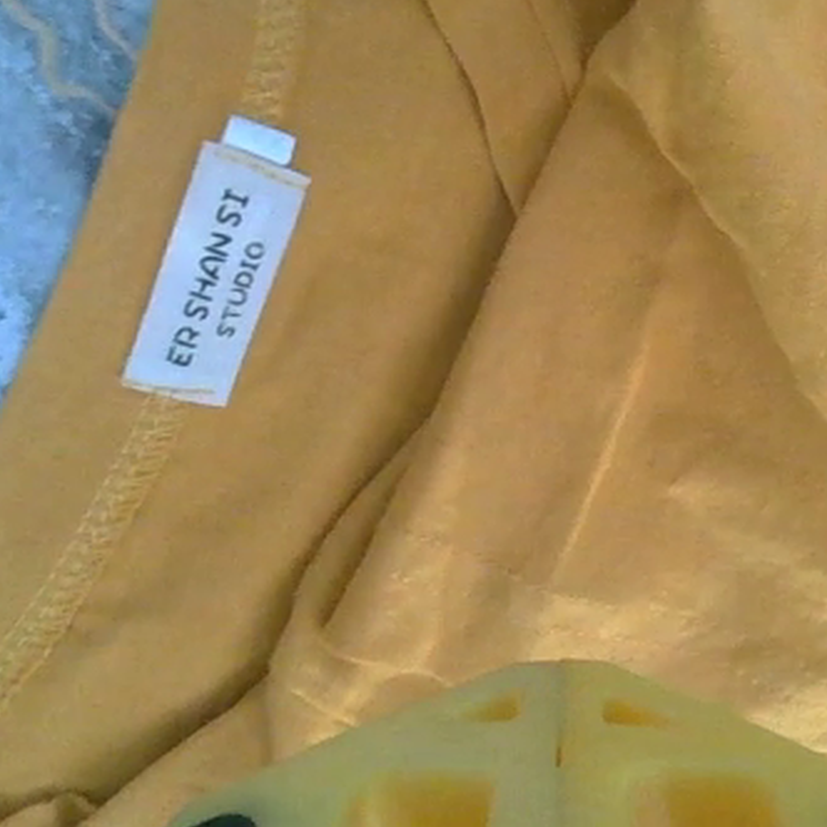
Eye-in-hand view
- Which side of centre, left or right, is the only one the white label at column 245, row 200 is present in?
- left
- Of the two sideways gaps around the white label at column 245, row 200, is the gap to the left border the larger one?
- no
